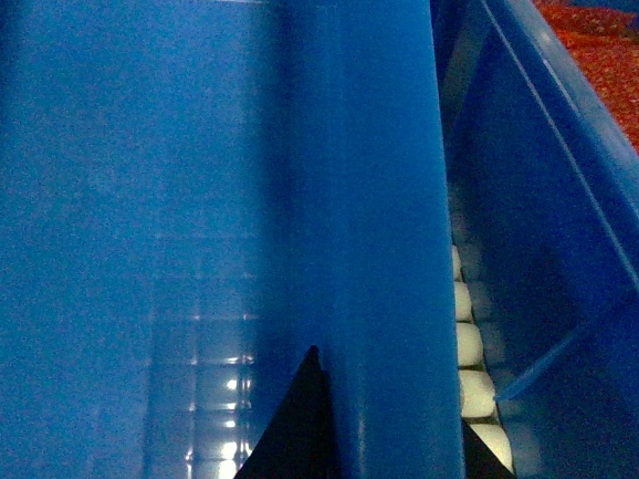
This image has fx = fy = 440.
(1) Is the spot at pixel (x=512, y=42) less than 0.4 metres out from the lens?
Solution: yes
(2) Now find how far the spot at pixel (x=66, y=311) is from the spot at pixel (x=352, y=126). Reply in plain English.
Solution: It's about 0.194 metres.
(3) In this picture, how far from the camera is the spot at pixel (x=352, y=126)? Reply in plain English.
Solution: 0.072 metres from the camera.
(4) From this vantage point, how far off is the spot at pixel (x=66, y=311)? Reply in plain English.
Solution: Maybe 0.210 metres.
(5) Give me the depth of the spot at pixel (x=359, y=384). Reply in plain English.
Solution: Looks like 0.064 metres.
(6) Where along the depth axis is the spot at pixel (x=179, y=371), counting from the camera? Reply in plain English.
Solution: Looks like 0.206 metres.
(7) Is the spot at pixel (x=77, y=425) in excess of 0.35 metres from the lens?
Solution: no
